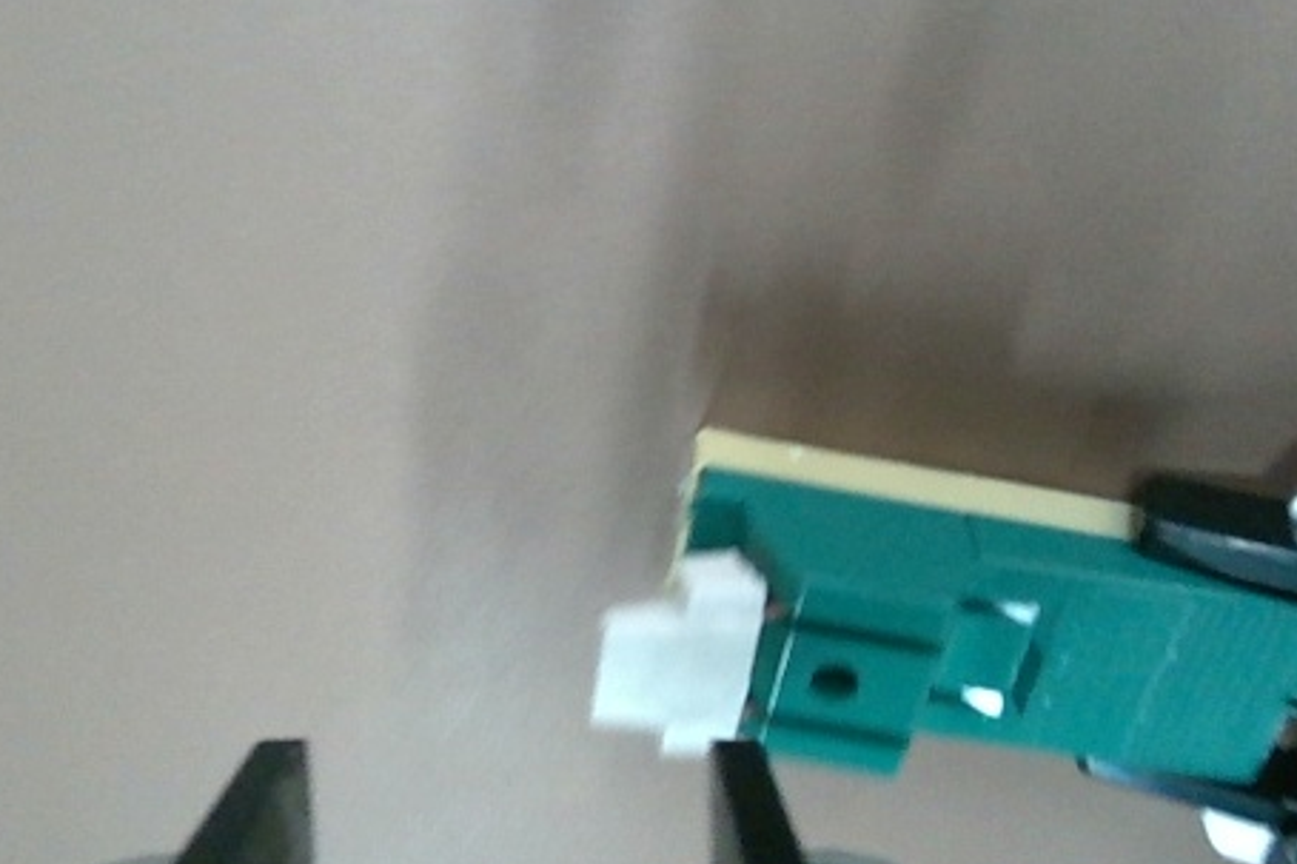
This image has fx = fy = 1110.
How far away does the white handle sit from the point where this was shot, in inches? Leave out the unit. Answer: 7.9
Would you mind estimating how wide the white handle is, in inches? Leave out the unit. Answer: 1.1
